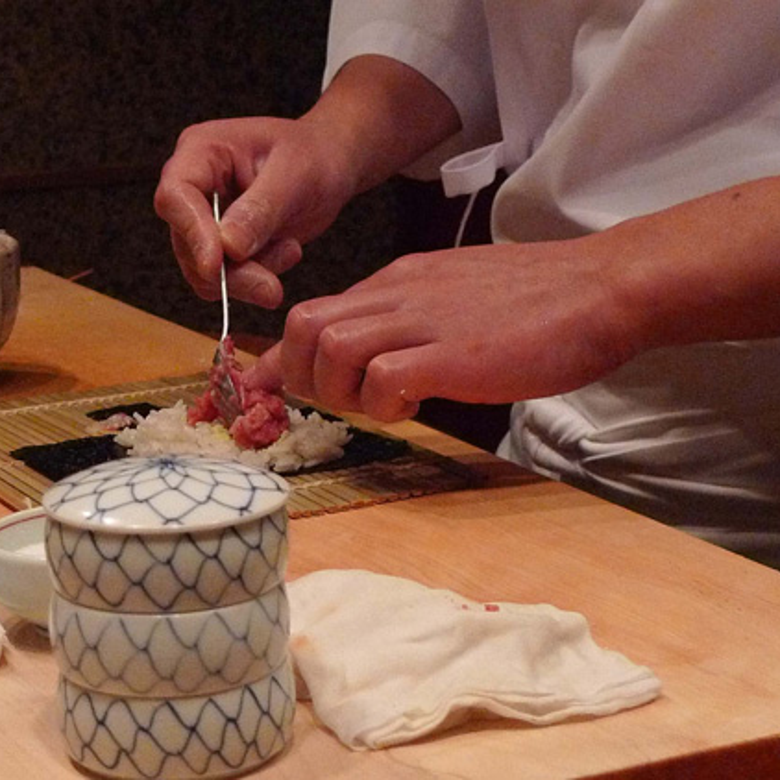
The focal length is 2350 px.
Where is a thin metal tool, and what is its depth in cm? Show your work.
Position in the image: (224, 352)
Endpoints: (217, 193), (228, 424)
Apparent size = √((228 − 217)² + (424 − 193)²) = 231 px
Physical size ≈ 11.6 cm
Distance from the camera = focal length × physical size ÷ apparent size = 2350 × 11.6 ÷ 231 = 118.0 cm
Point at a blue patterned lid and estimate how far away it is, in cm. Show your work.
Position in the image: (165, 494)
Endpoints: (41, 499), (289, 488)
Apparent size = √((289 − 41)² + (499 − 488)²) = 248 px
Physical size ≈ 8.7 cm
Distance from the camera = focal length × physical size ÷ apparent size = 2350 × 8.7 ÷ 248 = 82.4 cm
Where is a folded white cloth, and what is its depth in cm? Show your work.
Position in the image: (446, 660)
Endpoints: (291, 642), (660, 686)
Apparent size = √((660 − 291)² + (686 − 642)²) = 372 px
Physical size ≈ 13.8 cm
Distance from the camera = focal length × physical size ÷ apparent size = 2350 × 13.8 ÷ 372 = 87.2 cm
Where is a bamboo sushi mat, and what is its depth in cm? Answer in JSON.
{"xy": [69, 418], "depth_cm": 124.3}
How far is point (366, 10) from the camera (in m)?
1.481
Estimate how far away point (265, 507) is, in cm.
82.2
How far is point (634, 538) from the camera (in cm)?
102.6
